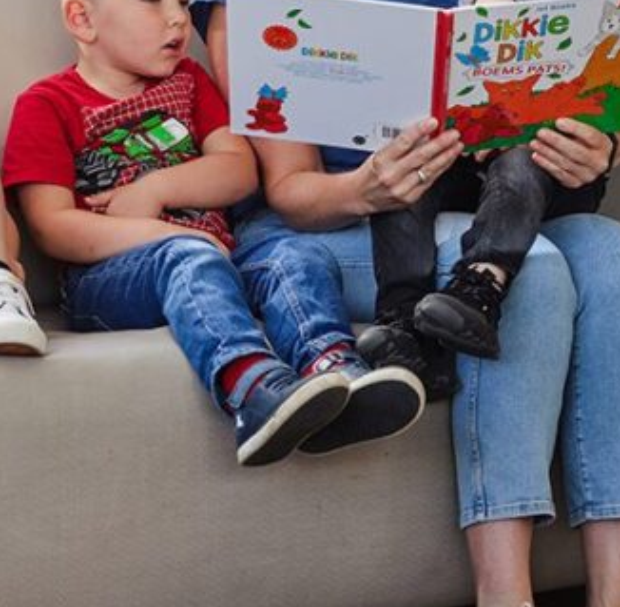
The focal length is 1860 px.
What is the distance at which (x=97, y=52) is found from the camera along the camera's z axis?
218cm

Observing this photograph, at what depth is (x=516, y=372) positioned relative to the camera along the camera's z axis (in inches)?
74.2

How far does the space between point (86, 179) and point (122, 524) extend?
1.60 feet

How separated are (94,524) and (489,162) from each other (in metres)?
0.61

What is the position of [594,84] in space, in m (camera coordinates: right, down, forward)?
(0.29, -0.23, 1.93)

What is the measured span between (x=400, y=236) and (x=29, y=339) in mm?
440

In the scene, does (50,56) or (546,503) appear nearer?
(546,503)

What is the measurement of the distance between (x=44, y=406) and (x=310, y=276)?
352 mm

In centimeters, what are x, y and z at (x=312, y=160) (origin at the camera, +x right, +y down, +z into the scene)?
(0, -16, 213)

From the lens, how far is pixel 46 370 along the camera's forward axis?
68.8 inches

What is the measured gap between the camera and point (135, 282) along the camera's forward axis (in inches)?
76.9

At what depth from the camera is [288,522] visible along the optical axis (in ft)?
6.16

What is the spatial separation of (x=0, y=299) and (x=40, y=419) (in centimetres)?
14

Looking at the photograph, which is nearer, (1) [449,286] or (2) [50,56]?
(1) [449,286]

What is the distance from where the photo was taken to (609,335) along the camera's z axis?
1.94 m

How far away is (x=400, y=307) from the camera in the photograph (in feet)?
6.36

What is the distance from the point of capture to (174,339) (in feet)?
6.08

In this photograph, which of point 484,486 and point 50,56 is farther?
point 50,56

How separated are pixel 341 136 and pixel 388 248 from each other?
138 mm

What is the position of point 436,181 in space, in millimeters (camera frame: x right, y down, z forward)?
(137, -132, 2022)

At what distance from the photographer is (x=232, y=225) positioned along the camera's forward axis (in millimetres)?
2209
